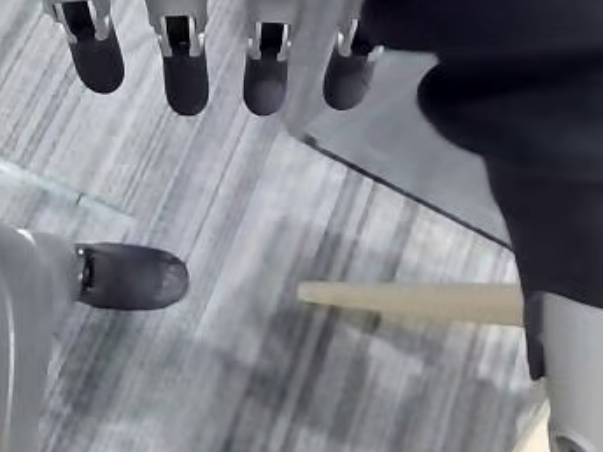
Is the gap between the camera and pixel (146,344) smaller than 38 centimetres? no
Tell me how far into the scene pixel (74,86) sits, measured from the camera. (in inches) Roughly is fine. 21 inches
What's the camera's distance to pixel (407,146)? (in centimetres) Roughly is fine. 63 centimetres
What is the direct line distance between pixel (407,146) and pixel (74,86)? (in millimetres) 376 millimetres
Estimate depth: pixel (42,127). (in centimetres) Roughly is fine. 52 centimetres
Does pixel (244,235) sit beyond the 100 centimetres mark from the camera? no
